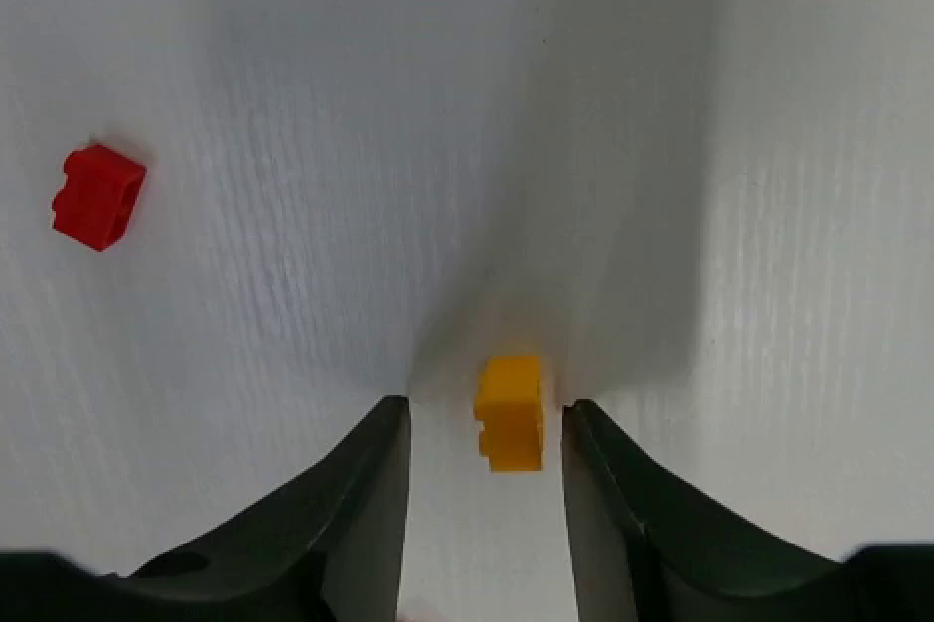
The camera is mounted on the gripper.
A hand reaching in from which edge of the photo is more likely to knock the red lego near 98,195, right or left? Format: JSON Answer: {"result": "left"}
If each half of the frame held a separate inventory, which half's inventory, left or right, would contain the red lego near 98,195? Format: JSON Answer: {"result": "left"}
